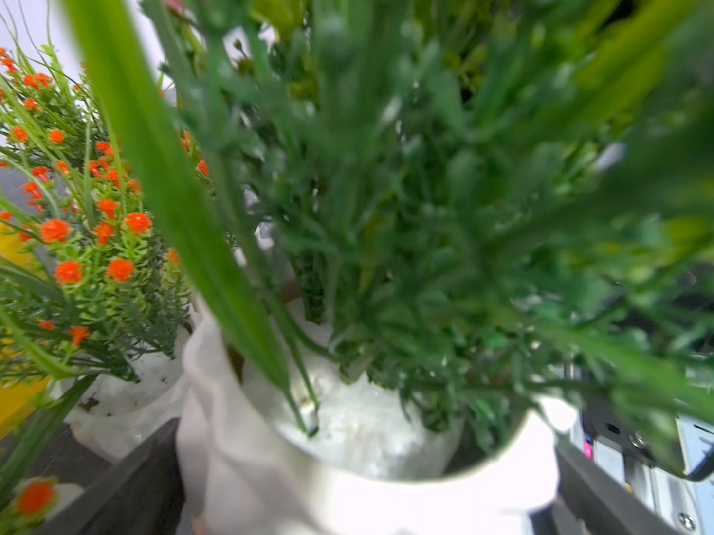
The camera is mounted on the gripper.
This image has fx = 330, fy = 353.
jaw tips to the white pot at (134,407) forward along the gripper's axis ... 2.6 inches
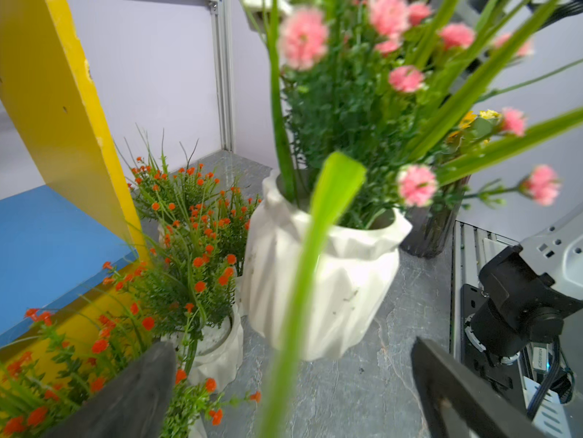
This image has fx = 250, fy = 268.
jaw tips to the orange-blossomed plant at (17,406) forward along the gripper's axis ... 0.7 inches
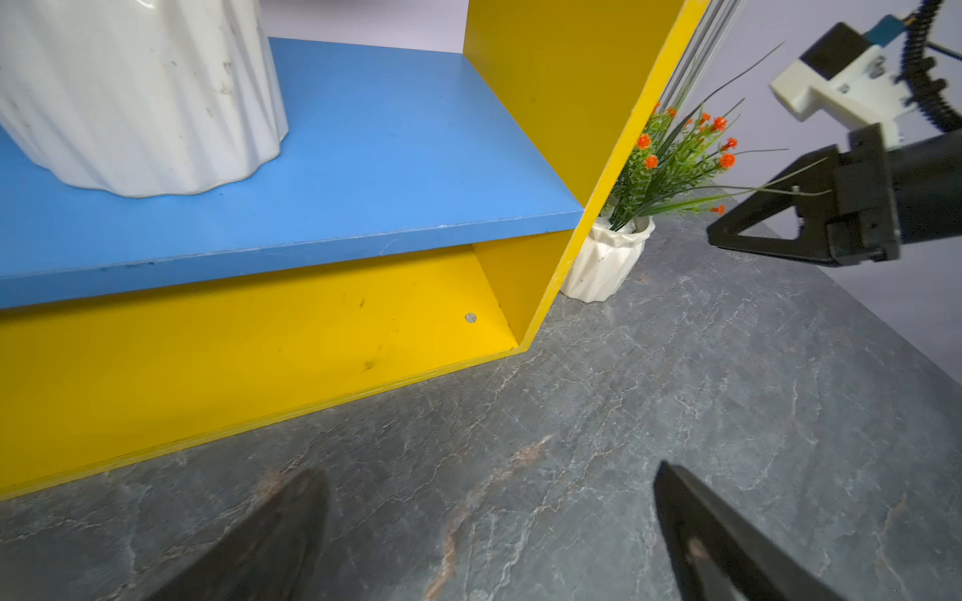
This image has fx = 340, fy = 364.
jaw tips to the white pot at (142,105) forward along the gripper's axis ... 2.5 inches
